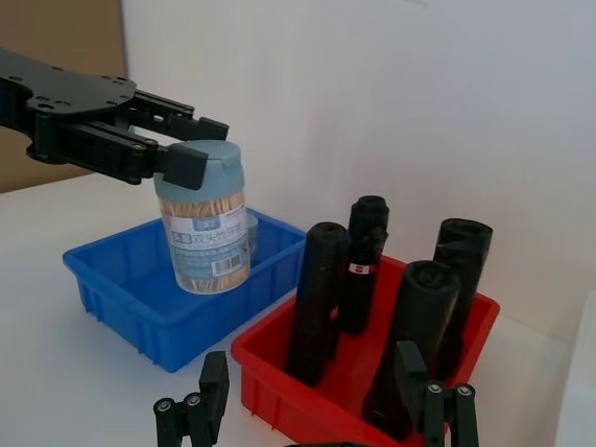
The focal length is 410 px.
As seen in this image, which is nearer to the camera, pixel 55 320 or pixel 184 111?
pixel 184 111

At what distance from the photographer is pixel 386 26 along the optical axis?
0.511 meters

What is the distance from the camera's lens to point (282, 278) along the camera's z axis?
506 millimetres

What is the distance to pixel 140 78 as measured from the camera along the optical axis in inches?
32.73

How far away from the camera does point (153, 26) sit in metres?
0.758

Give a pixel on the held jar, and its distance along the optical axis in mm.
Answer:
(206, 240), 225 mm

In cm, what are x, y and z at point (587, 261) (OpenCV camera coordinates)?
(32.6, 4.3, 45.5)

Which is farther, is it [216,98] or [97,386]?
[216,98]

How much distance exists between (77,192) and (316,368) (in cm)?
57.0

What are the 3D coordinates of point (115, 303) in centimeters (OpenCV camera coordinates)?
(-17.2, 7.5, 38.6)

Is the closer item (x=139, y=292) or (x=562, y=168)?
(x=562, y=168)

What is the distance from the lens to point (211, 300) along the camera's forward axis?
0.400 metres

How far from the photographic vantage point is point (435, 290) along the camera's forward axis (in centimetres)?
28.2

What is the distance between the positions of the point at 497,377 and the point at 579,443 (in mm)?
90

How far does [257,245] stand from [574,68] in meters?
0.417

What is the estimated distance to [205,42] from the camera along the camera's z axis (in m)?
0.697

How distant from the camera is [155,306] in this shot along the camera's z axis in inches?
19.35

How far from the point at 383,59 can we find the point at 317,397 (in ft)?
1.372
